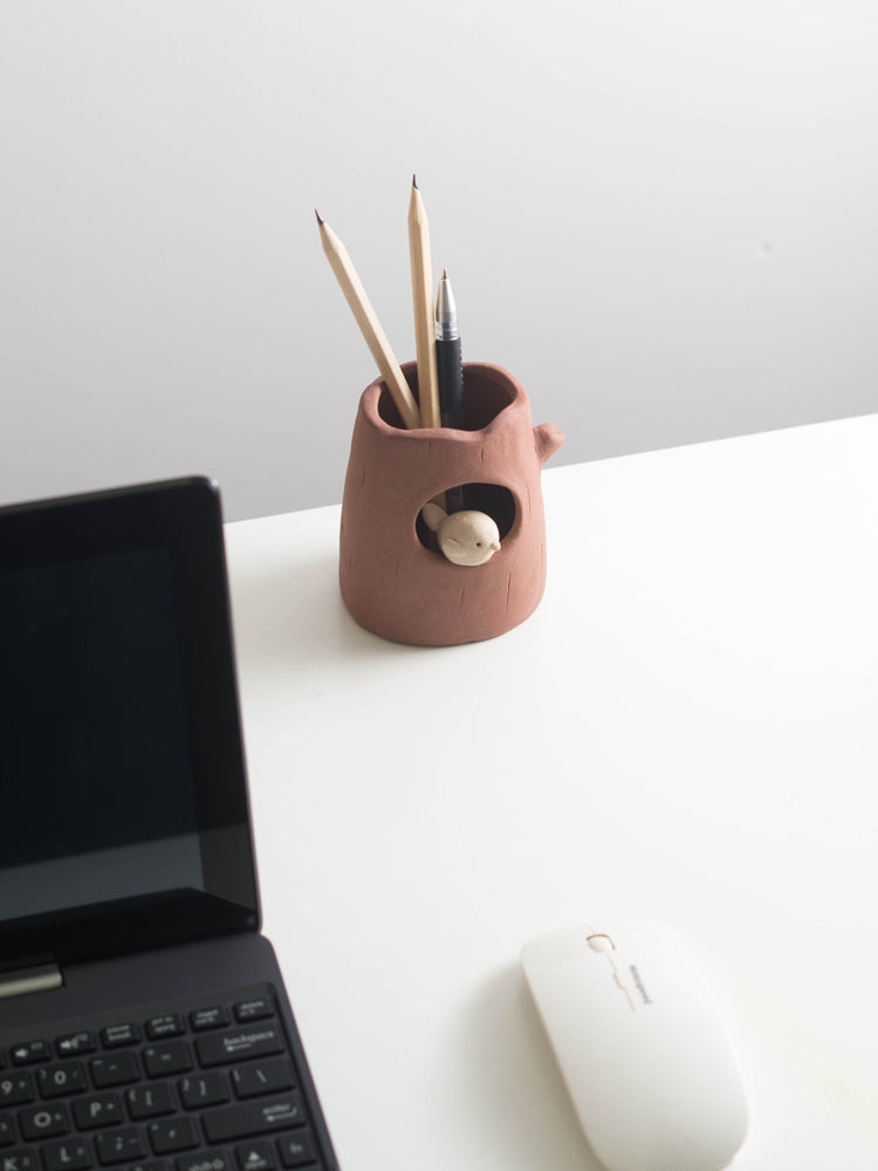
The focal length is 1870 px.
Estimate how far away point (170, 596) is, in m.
0.567
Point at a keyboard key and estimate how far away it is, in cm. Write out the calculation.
Position in the image: (253, 1117)
Endpoints: (204, 1129), (303, 1108)
Span in the image = √((303 − 204)² + (1129 − 1108)²) = 101 px
Real span ≈ 3.1 cm
Depth = focal length × real span / span in the image = 1870 × 3.1 / 101 = 57.4 cm
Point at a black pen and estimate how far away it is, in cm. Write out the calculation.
Position in the image: (450, 371)
Endpoints: (445, 268), (457, 509)
Span in the image = √((457 − 445)² + (509 − 268)²) = 241 px
Real span ≈ 9.6 cm
Depth = focal length × real span / span in the image = 1870 × 9.6 / 241 = 74.5 cm
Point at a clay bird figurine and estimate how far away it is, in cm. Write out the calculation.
Position in the image: (462, 534)
Endpoints: (420, 511), (495, 552)
Span in the image = √((495 − 420)² + (552 − 511)²) = 85 px
Real span ≈ 3.4 cm
Depth = focal length × real span / span in the image = 1870 × 3.4 / 85 = 74.8 cm
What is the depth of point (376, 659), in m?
0.765
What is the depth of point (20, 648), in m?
0.567
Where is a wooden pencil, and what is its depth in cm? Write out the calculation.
Position in the image: (423, 312)
Endpoints: (413, 176), (430, 426)
Span in the image = √((430 − 413)² + (426 − 176)²) = 251 px
Real span ≈ 9.7 cm
Depth = focal length × real span / span in the image = 1870 × 9.7 / 251 = 72.3 cm
